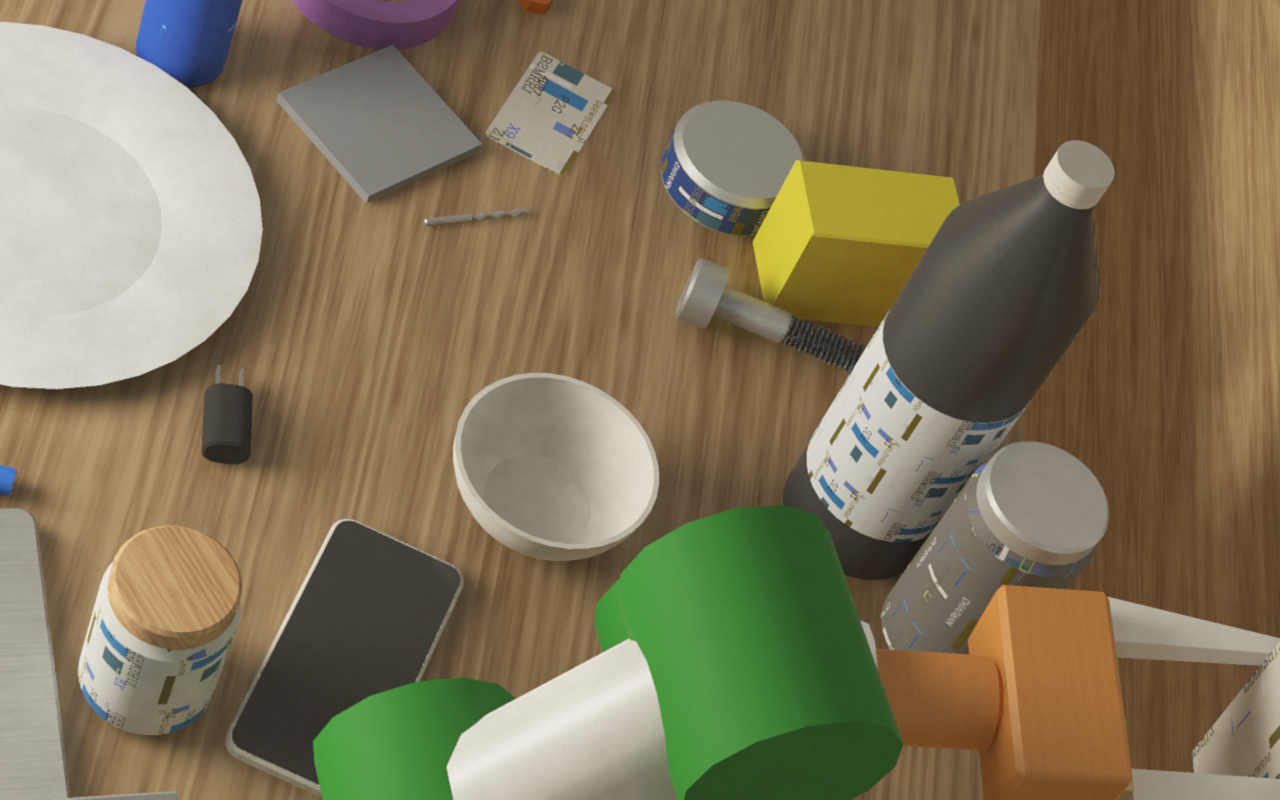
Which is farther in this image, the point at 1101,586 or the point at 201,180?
the point at 1101,586

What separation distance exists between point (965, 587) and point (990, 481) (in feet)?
0.206

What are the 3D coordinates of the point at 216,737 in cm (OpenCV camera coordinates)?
(-20.9, 16.7, 133.6)

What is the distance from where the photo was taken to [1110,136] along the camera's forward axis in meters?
2.126

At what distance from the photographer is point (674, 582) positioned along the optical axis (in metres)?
1.084

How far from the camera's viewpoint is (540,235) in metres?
1.594

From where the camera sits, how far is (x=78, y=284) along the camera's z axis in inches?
57.76

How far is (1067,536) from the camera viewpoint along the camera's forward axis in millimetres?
1384

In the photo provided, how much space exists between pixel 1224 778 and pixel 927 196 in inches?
17.42

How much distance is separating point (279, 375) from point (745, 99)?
1.299ft

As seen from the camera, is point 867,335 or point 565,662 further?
point 867,335

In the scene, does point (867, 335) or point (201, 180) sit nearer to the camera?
point (201, 180)

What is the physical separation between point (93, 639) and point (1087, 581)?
0.830 meters

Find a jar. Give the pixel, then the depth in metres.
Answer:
[997,543], 1.389 metres

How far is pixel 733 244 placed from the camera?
1637mm

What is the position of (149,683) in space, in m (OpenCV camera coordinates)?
(-0.232, 0.134, 1.280)

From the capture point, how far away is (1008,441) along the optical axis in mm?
1611

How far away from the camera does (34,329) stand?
56.56 inches
